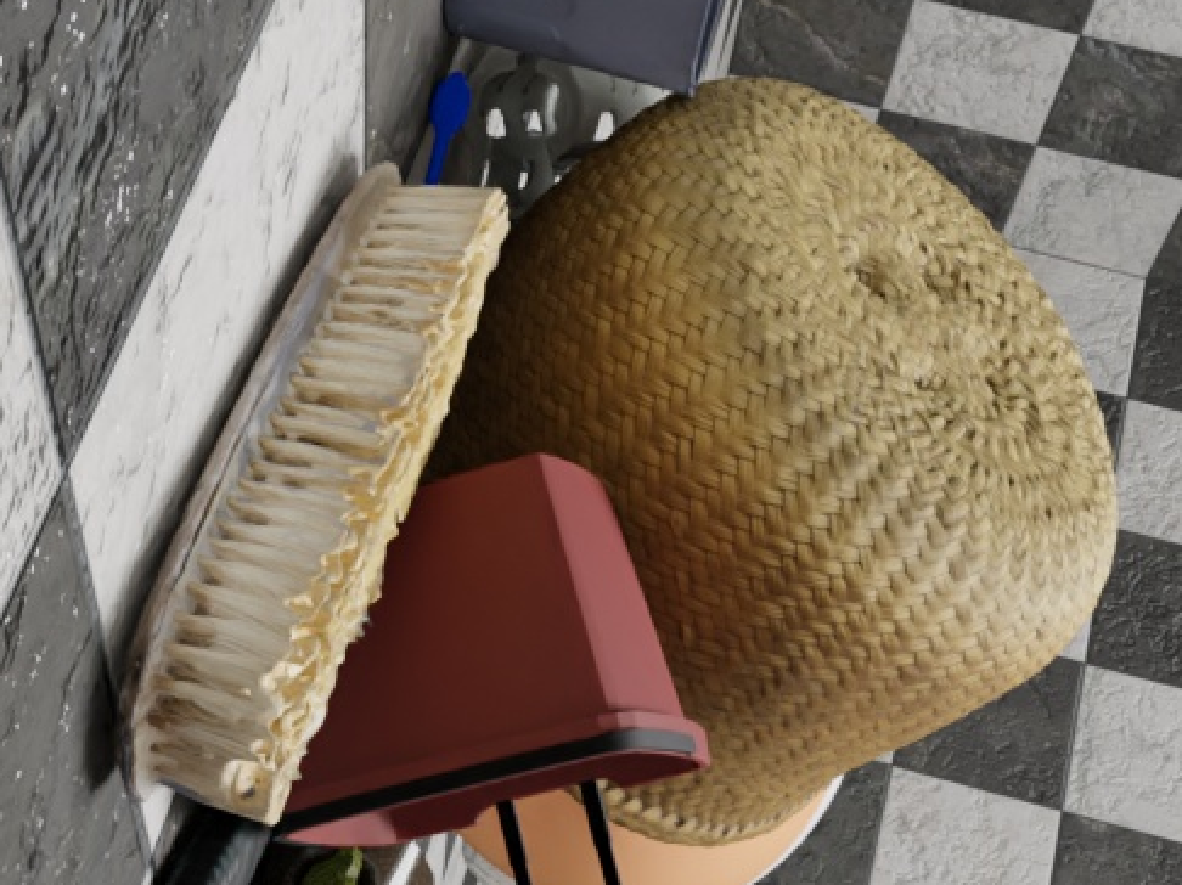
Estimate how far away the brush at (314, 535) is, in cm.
72.2
